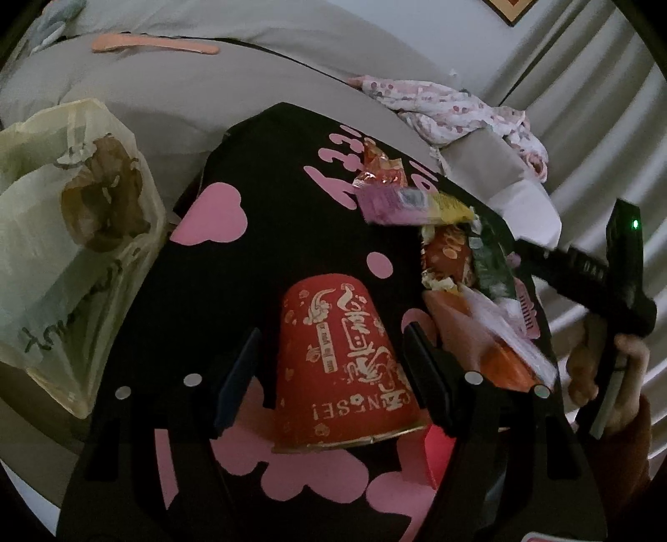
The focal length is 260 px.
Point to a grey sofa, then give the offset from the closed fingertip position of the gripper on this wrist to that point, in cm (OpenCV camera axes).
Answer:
(208,83), offset (-24.7, -40.4, 24.5)

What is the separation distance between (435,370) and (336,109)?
23.07 inches

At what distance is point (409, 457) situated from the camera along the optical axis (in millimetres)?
119

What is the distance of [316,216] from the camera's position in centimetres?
22.6

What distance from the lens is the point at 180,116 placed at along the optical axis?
32.3 cm

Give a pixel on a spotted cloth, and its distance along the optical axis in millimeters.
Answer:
(450,108), 653 millimeters

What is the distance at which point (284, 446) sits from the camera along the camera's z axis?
0.084 metres

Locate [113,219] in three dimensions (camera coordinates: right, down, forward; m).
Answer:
(-0.154, -0.033, 0.130)

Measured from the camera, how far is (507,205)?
488 mm

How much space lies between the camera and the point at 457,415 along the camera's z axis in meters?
0.063

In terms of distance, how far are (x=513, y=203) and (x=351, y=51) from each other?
2.414ft

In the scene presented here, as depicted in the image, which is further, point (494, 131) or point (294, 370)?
point (494, 131)

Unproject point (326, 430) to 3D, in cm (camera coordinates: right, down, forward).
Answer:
(-0.2, 5.9, 7.8)

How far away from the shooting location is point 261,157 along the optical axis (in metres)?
0.244

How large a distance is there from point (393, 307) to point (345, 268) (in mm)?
50

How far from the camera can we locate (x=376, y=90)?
2.383 feet

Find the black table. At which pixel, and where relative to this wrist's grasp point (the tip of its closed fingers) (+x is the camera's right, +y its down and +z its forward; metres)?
(271,233), offset (-0.046, -0.060, 0.063)

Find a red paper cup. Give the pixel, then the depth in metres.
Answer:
(342,362), 0.096 metres

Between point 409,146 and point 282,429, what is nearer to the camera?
point 282,429

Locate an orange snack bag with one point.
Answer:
(463, 328)

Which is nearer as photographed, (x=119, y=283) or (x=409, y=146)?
(x=119, y=283)

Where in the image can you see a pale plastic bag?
[71, 250]

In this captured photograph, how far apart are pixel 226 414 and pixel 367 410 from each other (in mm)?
49
